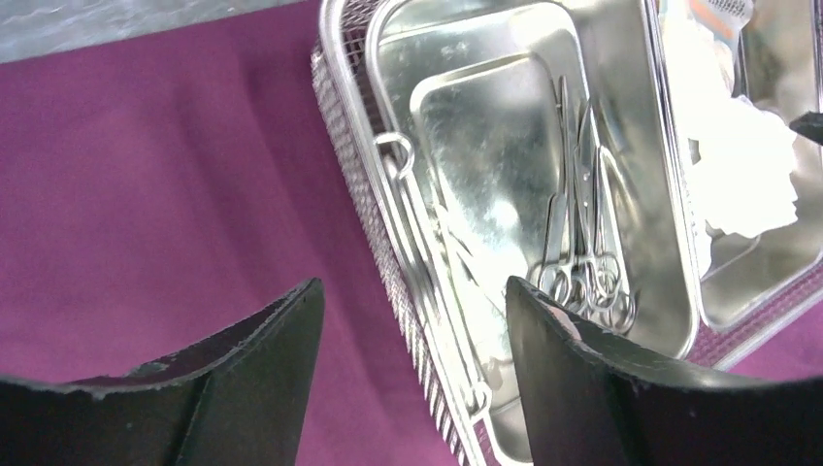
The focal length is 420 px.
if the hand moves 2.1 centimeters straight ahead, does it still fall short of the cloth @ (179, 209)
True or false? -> true
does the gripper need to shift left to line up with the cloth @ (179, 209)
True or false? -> true
